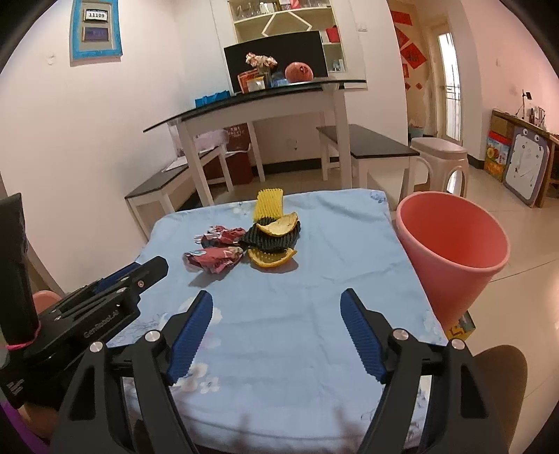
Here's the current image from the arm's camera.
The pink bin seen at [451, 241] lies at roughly 0.35 meters from the camera.
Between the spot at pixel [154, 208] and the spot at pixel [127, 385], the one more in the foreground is the spot at pixel [127, 385].
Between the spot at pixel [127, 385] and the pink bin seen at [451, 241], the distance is 0.62 meters.
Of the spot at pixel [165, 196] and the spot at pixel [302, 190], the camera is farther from the spot at pixel [302, 190].
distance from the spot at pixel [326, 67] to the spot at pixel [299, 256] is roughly 1.57 meters
